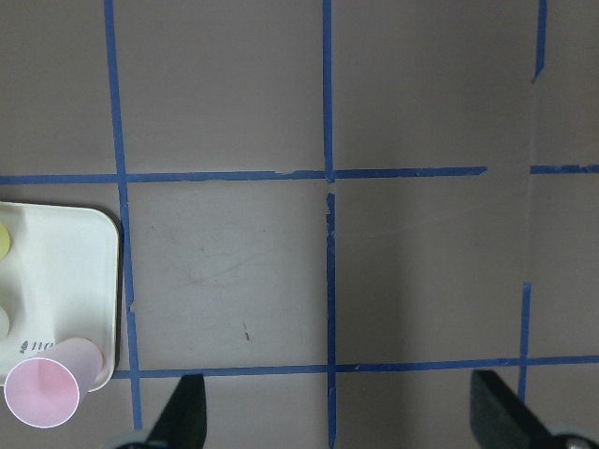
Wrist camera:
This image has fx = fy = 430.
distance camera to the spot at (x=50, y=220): 50.0 centimeters.
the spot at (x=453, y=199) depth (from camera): 51.3 centimeters.
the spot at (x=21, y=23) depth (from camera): 47.4 centimeters.
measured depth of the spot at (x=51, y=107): 48.6 centimeters.
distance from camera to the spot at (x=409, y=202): 51.2 centimeters.
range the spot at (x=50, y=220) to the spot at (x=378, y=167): 38.5 centimeters.
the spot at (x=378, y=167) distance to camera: 50.5 centimeters.
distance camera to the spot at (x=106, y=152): 49.5 centimeters.
